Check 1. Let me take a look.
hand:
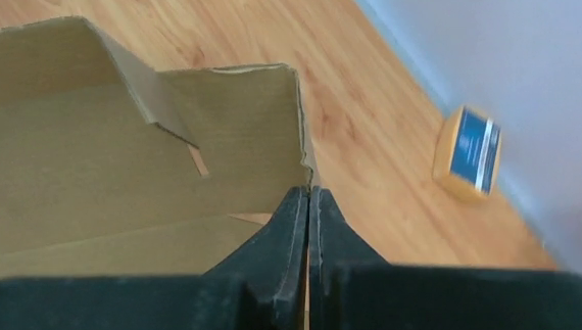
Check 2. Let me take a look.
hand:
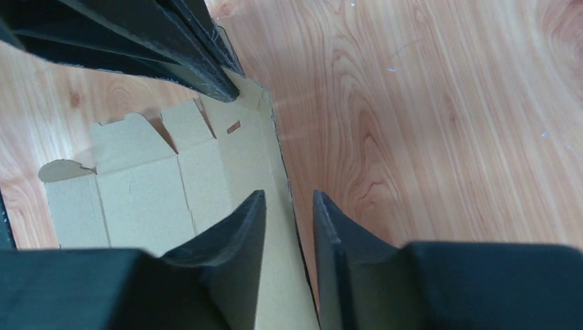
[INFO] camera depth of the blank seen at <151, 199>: 28 cm
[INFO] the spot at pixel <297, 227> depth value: 26 cm
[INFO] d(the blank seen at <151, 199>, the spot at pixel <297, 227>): 14 cm
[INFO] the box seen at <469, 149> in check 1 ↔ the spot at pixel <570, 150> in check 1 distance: 11 cm
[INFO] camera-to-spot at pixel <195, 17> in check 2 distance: 10 cm
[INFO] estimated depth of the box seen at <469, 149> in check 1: 53 cm
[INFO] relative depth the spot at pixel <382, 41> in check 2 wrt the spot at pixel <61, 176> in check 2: -5 cm
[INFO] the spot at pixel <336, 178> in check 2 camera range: 25 cm
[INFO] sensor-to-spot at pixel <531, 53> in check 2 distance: 22 cm
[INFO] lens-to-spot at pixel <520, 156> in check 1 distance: 55 cm
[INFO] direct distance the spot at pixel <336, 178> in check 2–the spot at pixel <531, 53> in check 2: 18 cm
